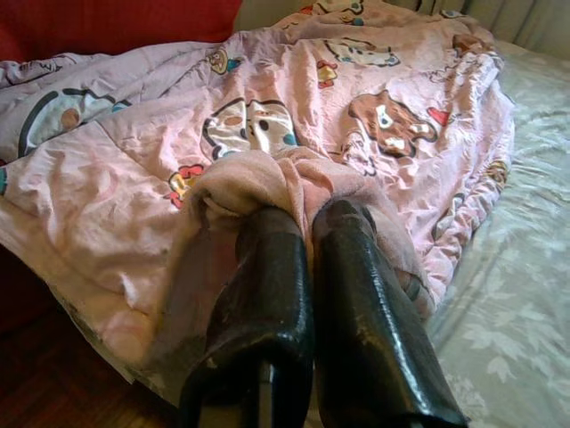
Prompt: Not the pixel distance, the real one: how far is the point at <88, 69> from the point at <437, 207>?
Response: About 630 mm, straight-line.

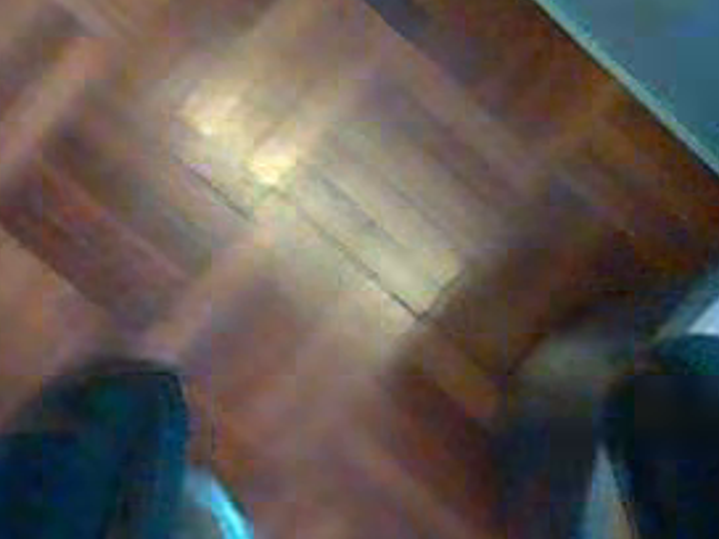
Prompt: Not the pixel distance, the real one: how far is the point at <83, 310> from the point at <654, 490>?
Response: About 579 mm, straight-line.

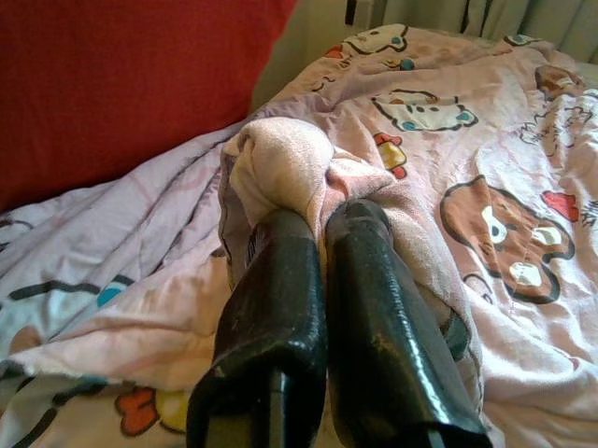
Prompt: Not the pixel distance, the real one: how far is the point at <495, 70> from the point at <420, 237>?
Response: About 952 mm, straight-line.

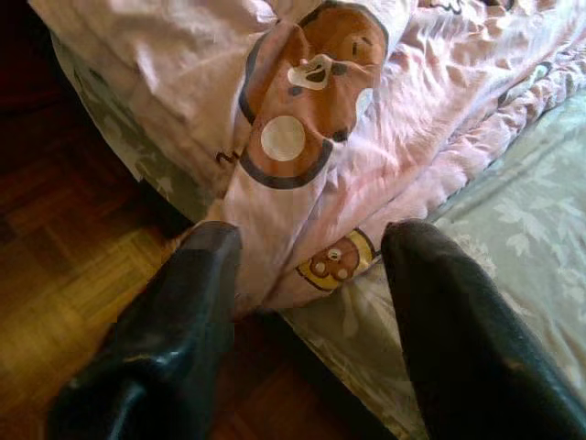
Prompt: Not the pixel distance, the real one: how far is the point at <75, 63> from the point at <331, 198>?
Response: About 421 mm, straight-line.

